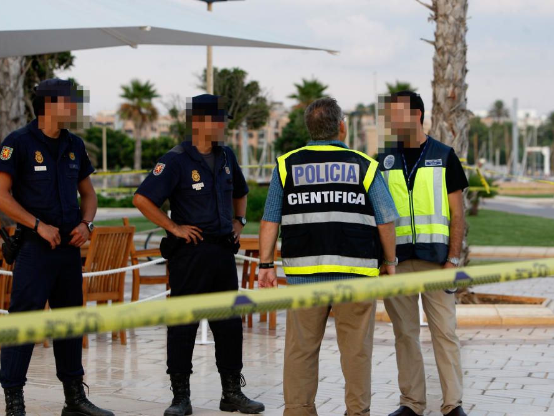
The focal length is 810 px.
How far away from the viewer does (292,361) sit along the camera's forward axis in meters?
4.23

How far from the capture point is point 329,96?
14.1 feet

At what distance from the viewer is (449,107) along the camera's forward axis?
8806 millimetres

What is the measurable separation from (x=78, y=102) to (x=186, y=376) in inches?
69.6

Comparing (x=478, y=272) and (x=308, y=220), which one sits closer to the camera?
(x=478, y=272)

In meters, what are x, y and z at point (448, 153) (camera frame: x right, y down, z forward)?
(1.01, -0.32, 4.79)

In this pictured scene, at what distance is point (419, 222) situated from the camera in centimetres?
474

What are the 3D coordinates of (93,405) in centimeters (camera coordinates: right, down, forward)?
(-110, 118, 488)

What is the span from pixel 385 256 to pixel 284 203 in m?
0.62

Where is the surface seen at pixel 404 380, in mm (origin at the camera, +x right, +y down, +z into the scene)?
(756, 1021, 4816)

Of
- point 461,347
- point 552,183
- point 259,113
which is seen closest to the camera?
point 461,347

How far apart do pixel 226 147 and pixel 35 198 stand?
1.25 metres

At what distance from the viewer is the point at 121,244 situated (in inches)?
288

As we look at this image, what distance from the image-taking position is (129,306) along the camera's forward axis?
78.3 inches

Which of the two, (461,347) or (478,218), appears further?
(478,218)

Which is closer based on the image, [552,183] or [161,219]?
[161,219]

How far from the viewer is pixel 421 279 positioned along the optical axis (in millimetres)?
2455

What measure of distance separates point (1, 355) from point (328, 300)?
2.87 m

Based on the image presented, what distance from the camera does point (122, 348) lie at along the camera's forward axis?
7.11 meters

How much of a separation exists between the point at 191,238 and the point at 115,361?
216 cm

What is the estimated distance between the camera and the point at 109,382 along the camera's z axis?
5.85 metres

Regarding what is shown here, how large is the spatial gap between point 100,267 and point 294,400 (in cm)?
337

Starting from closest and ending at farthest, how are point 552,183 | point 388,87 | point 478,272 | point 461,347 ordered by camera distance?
point 478,272, point 461,347, point 552,183, point 388,87
